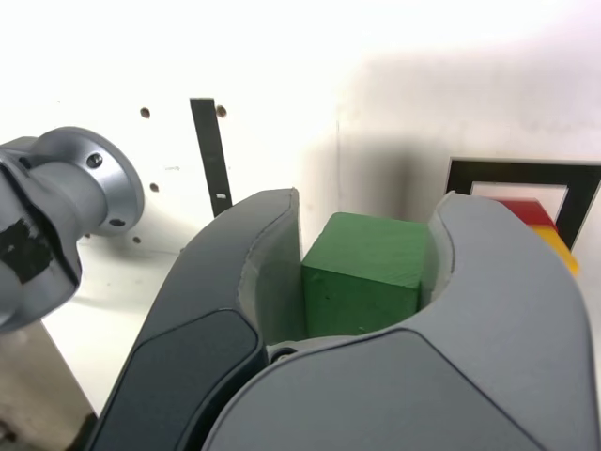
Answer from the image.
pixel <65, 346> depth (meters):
0.500
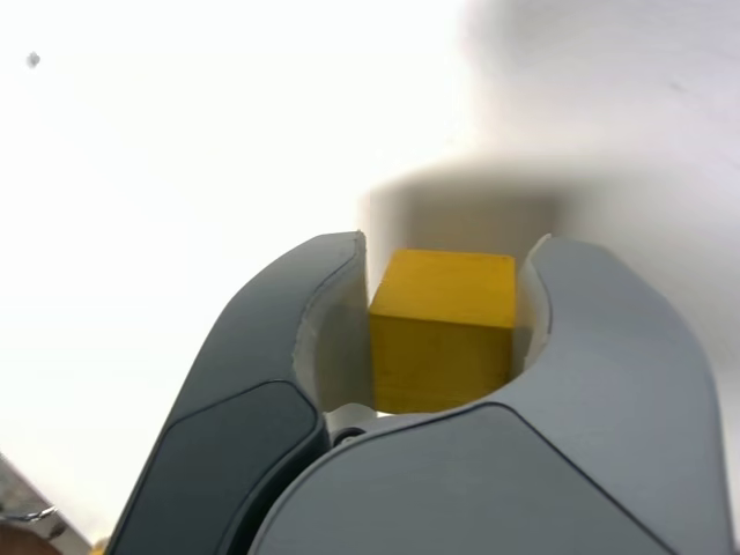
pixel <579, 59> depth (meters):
0.138
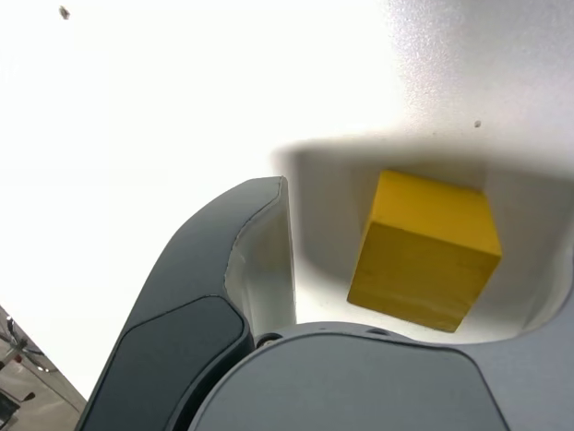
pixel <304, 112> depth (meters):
0.141
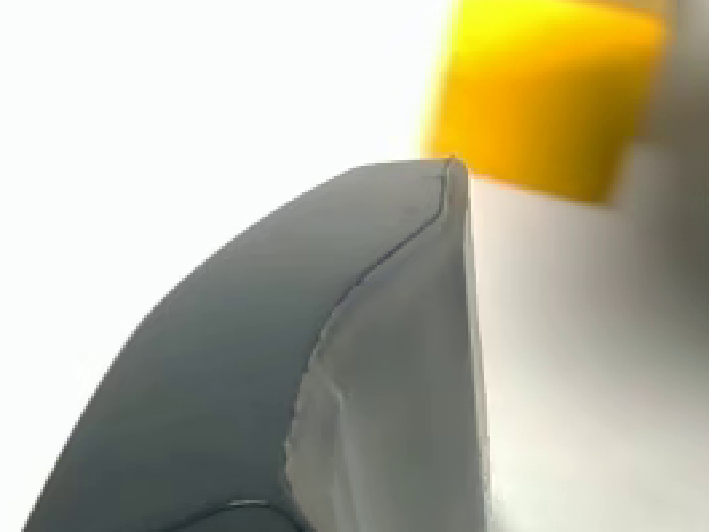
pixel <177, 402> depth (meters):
0.086
